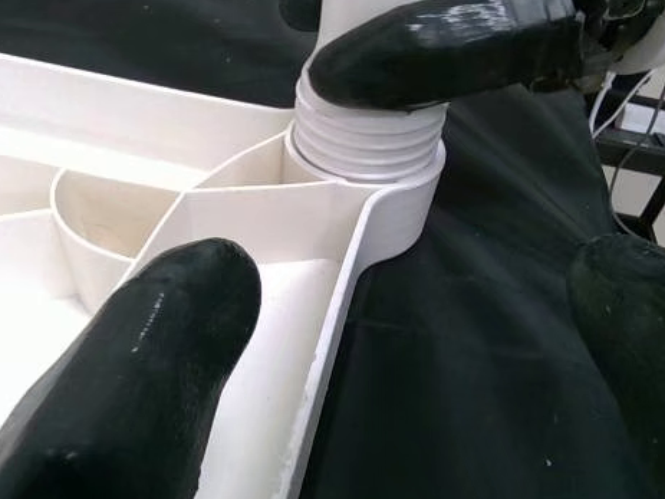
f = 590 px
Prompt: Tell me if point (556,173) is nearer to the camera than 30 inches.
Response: yes

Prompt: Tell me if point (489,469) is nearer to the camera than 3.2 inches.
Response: no

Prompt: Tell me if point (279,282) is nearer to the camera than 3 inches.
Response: no

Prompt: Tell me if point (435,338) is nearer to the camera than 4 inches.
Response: no

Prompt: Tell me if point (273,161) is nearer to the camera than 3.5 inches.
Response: no

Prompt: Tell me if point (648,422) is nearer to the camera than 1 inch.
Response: no

